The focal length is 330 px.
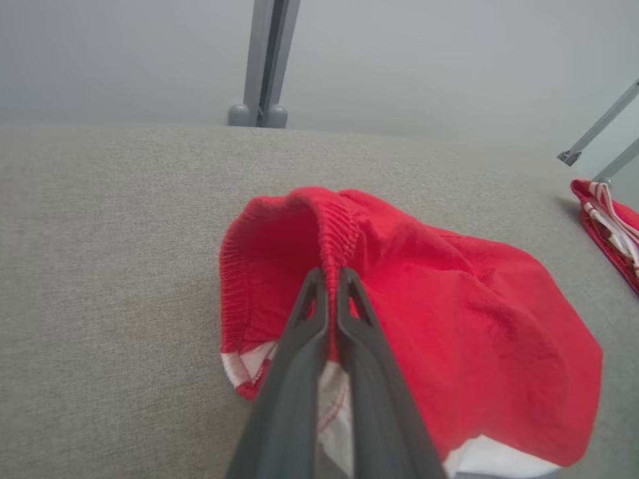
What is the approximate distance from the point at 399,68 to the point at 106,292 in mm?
669

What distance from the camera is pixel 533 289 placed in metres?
0.246

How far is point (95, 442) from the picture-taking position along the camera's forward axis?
6.13 inches

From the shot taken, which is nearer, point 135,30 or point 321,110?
point 135,30

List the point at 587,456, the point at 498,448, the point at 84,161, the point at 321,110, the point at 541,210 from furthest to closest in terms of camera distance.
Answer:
the point at 321,110 → the point at 541,210 → the point at 84,161 → the point at 587,456 → the point at 498,448

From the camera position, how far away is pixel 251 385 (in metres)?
0.176

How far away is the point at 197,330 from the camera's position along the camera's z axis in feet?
0.661

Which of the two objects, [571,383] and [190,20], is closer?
[571,383]

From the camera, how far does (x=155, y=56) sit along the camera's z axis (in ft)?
1.742

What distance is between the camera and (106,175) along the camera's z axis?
27.2 centimetres

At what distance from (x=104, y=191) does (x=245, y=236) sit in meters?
0.171

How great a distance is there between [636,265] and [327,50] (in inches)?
22.86

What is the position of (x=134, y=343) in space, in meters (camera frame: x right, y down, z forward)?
(-0.106, 0.060, 0.188)

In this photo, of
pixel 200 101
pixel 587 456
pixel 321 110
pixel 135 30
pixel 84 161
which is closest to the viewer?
pixel 587 456

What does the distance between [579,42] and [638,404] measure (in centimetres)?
82.1

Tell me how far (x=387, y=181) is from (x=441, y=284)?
18.7 centimetres

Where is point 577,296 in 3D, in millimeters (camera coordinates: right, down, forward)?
(268, 59, 317)

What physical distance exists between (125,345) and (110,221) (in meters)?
0.100

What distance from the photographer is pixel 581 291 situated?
325mm

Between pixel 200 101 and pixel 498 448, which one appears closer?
pixel 498 448

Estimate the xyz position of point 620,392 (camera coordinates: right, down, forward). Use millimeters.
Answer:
(269, 136, 261)

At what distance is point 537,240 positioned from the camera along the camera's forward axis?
36.2cm

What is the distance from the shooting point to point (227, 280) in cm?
16.7
